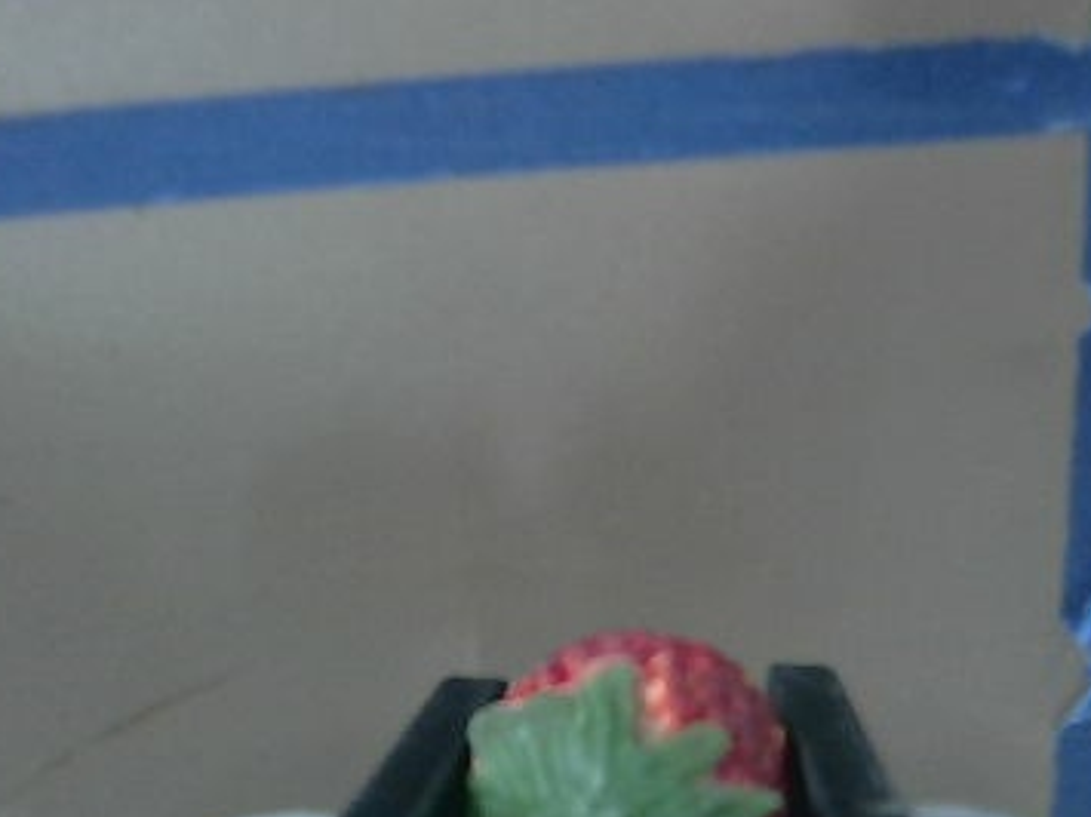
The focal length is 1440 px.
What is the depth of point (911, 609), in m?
0.16
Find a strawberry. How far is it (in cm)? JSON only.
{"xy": [631, 763], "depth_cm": 12.8}
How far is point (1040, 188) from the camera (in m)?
0.15
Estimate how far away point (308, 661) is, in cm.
15.8
